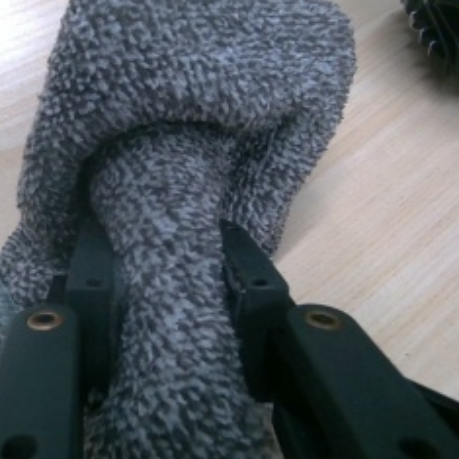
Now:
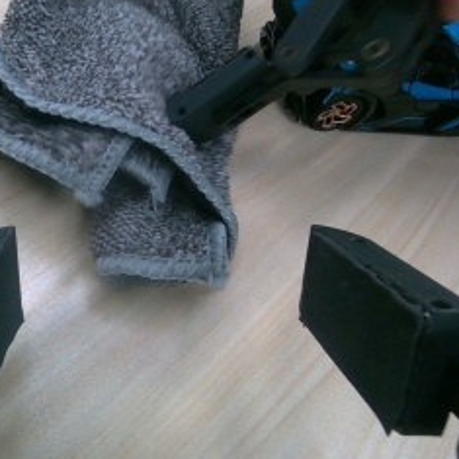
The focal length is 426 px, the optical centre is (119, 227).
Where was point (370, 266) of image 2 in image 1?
on the gripper
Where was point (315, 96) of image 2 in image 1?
moved
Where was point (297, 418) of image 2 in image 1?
out of view
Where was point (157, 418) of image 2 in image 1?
out of view
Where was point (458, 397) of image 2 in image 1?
on the gripper
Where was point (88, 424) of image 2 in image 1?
out of view
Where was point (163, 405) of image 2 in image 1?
out of view
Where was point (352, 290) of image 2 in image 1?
on the gripper
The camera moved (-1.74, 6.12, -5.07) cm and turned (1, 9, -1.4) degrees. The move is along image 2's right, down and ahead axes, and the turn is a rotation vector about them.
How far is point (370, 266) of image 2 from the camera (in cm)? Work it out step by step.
Same point in image 1: it moves with the camera, so can't triangulate
Depth ≈ 6.9 cm
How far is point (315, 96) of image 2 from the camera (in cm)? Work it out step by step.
Same point in image 1: it moved, so can't triangulate
Depth ≈ 18.3 cm
